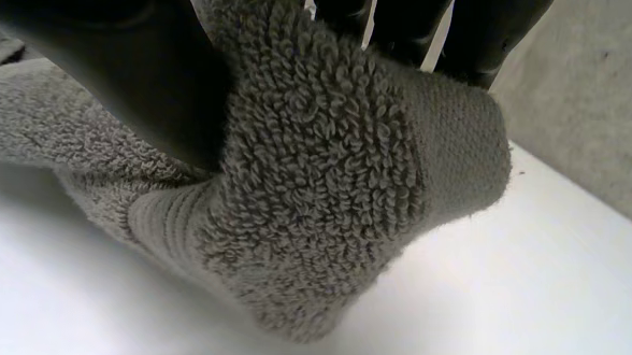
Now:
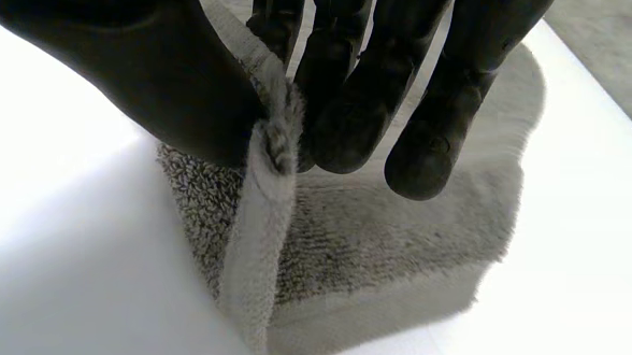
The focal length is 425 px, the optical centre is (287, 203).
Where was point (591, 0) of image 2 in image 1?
[590, 146]
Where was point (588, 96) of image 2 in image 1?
[623, 236]
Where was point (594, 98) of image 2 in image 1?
[631, 237]
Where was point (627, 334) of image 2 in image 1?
out of view
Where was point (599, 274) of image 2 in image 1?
out of view
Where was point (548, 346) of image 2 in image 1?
out of view
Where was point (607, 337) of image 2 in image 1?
out of view
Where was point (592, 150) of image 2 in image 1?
out of view
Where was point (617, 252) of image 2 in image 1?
out of view
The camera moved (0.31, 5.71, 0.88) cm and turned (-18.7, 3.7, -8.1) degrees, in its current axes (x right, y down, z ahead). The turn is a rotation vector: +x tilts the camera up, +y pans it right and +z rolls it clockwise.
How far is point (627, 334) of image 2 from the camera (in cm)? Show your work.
Match in image 1: out of view, so can't triangulate
Estimated depth ≈ 37.2 cm
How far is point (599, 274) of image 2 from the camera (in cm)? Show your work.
Match in image 1: out of view, so can't triangulate
Estimated depth ≈ 38.8 cm
